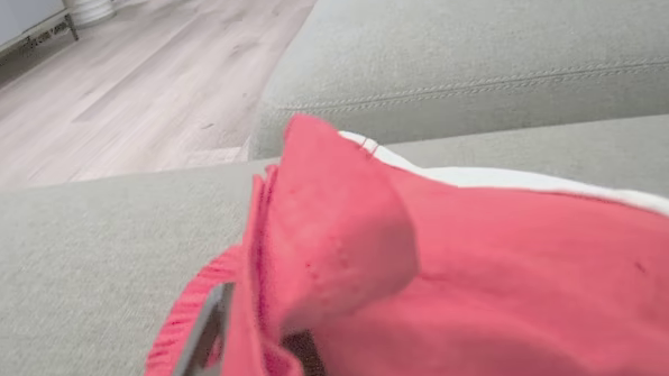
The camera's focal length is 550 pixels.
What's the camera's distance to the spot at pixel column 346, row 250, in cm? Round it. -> 8 cm
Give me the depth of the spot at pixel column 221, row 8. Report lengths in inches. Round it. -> 109 in
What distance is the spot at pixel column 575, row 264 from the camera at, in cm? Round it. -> 18 cm
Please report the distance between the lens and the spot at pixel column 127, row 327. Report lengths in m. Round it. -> 0.23 m
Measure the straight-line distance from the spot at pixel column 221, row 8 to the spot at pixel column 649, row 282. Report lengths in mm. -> 2819 mm
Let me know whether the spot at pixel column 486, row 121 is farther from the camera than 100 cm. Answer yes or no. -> no
